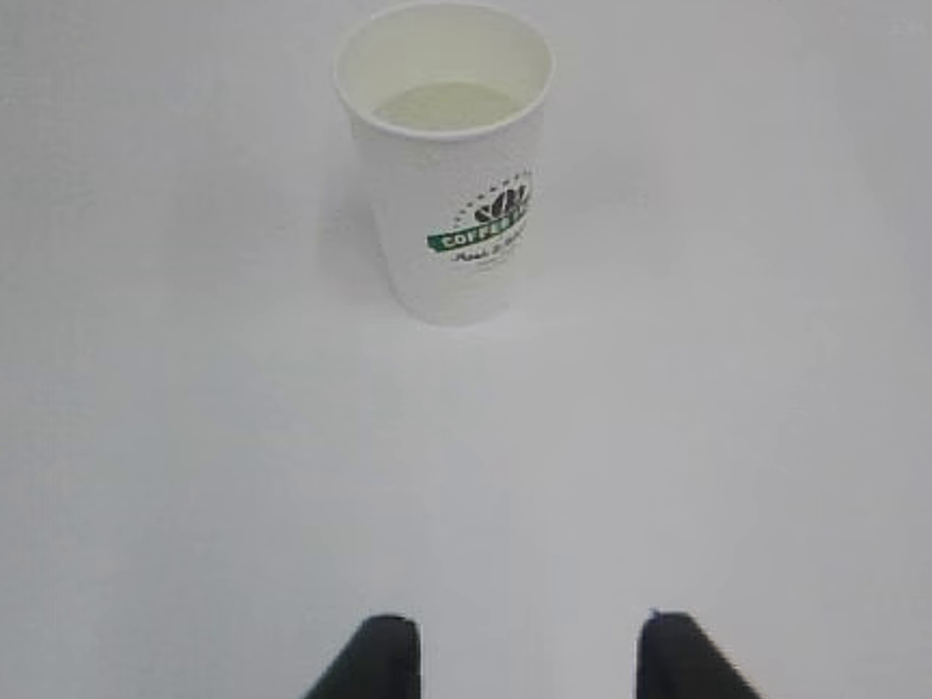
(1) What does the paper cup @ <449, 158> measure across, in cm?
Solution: Roughly 6.8cm.
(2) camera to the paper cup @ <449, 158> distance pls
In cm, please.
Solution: Roughly 39.4cm.
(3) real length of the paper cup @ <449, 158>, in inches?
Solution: Roughly 5.2in.
